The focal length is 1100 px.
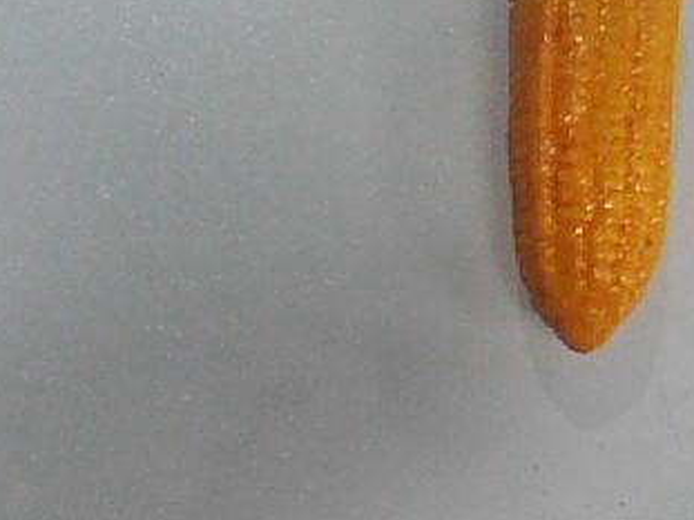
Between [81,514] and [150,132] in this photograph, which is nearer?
[81,514]

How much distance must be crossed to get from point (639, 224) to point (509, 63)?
2.30 inches

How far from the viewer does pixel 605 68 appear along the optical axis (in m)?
0.29

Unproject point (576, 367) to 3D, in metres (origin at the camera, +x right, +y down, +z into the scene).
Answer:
(0.064, 0.030, 0.308)

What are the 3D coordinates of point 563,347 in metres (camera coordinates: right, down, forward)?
(0.060, 0.024, 0.309)

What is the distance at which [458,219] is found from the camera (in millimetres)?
318

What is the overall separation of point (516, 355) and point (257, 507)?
83 mm

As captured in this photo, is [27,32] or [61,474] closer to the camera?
[61,474]

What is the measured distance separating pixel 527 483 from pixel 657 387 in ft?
0.15

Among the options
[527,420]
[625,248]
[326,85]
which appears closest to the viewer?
[625,248]

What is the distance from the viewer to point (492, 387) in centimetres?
30.6

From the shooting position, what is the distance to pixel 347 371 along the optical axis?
307mm

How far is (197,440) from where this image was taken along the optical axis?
0.30 meters

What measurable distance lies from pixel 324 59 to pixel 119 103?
62 mm

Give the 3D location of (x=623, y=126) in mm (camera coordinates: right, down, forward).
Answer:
(70, -34, 286)

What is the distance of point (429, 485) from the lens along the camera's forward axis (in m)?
0.30

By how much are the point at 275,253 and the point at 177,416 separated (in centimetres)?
5.4

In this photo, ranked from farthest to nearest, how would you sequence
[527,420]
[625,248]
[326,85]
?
1. [326,85]
2. [527,420]
3. [625,248]

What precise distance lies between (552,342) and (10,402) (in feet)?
0.50

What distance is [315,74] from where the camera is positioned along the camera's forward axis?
328 millimetres

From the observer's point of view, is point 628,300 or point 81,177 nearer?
point 628,300

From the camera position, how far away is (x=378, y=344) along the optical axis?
30.9 cm

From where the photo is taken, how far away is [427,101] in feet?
1.07
